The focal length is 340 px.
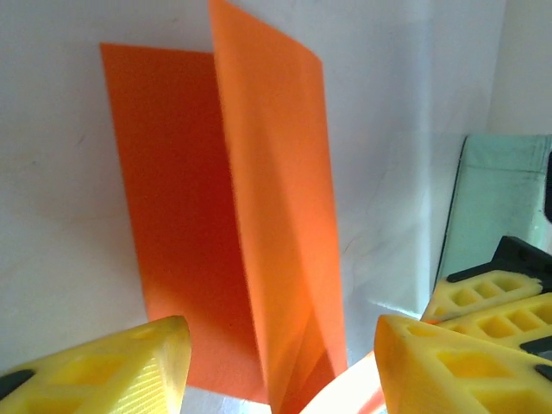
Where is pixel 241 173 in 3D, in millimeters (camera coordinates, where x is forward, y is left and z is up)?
(119, 12, 11)

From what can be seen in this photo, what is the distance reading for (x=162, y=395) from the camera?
0.246ft

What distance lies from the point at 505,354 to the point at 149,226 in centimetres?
9.1

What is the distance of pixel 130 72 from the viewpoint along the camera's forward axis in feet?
0.278

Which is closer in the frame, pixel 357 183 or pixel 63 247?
pixel 63 247

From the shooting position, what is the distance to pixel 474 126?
0.451 meters

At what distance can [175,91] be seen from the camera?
9.6cm

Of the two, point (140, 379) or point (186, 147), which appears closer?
point (140, 379)

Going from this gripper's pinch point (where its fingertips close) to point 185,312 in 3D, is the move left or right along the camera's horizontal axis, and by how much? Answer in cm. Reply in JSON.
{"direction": "left", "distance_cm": 3.1}

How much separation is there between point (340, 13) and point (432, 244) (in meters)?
0.291

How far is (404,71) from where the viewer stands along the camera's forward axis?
227 mm

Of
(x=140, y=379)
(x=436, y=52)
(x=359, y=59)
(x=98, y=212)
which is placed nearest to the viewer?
(x=140, y=379)

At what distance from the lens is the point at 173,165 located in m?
0.099

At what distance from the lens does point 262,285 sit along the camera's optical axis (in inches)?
5.48

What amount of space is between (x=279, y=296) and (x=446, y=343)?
0.086m

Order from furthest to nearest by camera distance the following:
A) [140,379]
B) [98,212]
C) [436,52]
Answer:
[436,52] > [98,212] > [140,379]

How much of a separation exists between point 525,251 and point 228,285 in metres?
0.161

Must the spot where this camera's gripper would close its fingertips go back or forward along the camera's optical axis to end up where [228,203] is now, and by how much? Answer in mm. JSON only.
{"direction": "forward", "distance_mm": 24}

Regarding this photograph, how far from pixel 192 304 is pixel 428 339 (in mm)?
73

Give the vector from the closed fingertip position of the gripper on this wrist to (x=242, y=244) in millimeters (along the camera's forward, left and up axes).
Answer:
(32, 14, 21)

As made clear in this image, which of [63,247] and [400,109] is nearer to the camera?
[63,247]

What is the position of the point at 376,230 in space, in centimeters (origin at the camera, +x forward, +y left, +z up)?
(23.4, -6.9, -1.7)

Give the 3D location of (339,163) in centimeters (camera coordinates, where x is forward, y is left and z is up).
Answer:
(17.8, -3.3, 2.3)

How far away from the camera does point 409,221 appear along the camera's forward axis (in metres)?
0.290

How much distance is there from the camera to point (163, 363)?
7.6 cm

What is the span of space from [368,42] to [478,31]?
0.945ft

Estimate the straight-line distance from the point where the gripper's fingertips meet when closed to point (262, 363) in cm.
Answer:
6.5
